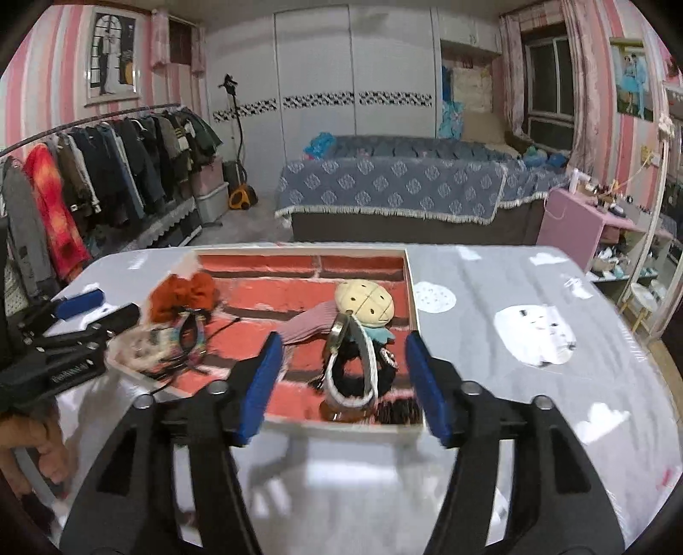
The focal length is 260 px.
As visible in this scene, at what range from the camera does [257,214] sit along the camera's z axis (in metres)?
2.763

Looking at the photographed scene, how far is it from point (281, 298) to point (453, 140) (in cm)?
330.5

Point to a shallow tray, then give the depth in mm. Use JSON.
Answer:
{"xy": [414, 299], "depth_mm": 255}

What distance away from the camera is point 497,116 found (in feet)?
8.487

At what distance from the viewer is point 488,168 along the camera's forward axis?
1258 mm

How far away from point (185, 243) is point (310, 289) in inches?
92.88

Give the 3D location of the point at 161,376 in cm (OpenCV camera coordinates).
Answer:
(-18.4, 10.7, 20.9)

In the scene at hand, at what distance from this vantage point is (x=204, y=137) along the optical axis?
2008 millimetres

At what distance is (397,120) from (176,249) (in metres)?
3.198

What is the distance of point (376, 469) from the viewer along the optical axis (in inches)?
5.82

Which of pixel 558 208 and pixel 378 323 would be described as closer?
pixel 378 323

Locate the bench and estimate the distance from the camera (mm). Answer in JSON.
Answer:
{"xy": [513, 385], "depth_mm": 184}

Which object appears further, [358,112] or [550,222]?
[358,112]

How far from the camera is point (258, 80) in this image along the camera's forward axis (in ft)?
8.508

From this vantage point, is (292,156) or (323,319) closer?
(323,319)

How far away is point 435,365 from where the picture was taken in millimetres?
87

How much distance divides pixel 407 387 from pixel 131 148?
2002mm

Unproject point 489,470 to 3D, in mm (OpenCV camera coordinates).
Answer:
(34, 46, 41)

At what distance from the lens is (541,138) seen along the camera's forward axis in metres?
2.122
